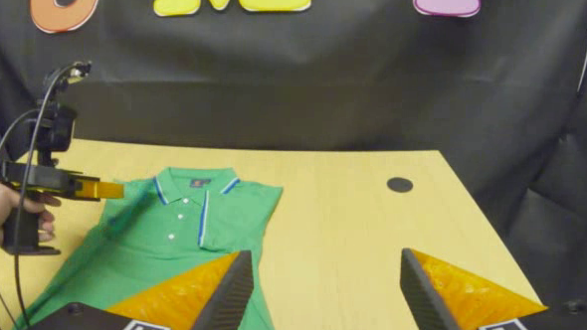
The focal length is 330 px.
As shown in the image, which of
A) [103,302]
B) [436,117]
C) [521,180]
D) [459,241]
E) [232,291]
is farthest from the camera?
[521,180]

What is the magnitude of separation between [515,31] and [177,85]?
798 mm

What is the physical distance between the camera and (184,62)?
0.65 m

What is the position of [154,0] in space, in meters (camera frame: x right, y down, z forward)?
(-0.323, -0.396, 0.569)

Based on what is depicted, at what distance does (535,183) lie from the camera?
737mm

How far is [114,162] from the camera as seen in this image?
2.268ft

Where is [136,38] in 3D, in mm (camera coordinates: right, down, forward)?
(-373, -313, 617)

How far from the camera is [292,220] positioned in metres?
0.54

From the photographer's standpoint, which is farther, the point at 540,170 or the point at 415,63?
the point at 540,170

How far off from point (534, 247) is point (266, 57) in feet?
3.15

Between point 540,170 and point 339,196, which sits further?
point 540,170

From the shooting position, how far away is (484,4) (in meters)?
0.51

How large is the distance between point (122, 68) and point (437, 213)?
77.5cm

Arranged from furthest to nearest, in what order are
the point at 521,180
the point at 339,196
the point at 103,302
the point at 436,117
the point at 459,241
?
the point at 521,180 → the point at 436,117 → the point at 339,196 → the point at 459,241 → the point at 103,302

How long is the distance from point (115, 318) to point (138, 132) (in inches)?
30.46

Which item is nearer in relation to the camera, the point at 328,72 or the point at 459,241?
the point at 459,241

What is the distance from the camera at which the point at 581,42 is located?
1.634 feet

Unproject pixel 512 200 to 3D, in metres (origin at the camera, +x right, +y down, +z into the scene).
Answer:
(0.654, 0.150, 0.797)

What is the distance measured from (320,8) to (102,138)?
0.69 metres

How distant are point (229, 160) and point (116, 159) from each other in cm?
29.1

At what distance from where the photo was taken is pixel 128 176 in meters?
0.65

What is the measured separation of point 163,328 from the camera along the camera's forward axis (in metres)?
0.08

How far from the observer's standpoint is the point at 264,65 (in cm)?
64.1
